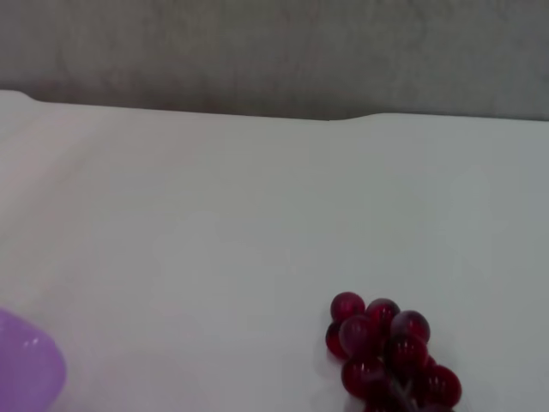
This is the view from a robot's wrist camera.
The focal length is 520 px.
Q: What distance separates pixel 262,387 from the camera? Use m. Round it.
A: 0.26 m
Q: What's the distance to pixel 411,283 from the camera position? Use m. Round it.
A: 0.32 m
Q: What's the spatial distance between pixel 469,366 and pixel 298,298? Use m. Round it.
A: 0.10 m
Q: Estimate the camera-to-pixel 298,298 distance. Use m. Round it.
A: 0.31 m
